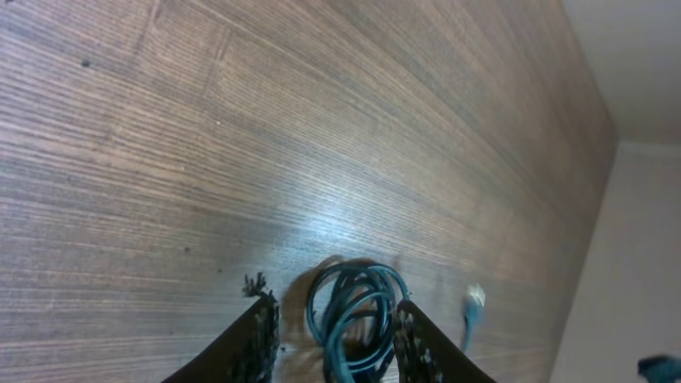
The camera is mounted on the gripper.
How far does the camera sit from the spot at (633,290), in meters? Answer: about 0.725 meters
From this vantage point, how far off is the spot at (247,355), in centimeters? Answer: about 6.6 centimeters
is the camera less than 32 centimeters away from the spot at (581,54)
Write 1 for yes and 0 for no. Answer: 0
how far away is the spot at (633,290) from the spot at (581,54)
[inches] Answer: about 20.5 inches
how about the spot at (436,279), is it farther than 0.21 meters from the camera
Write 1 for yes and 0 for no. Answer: 1
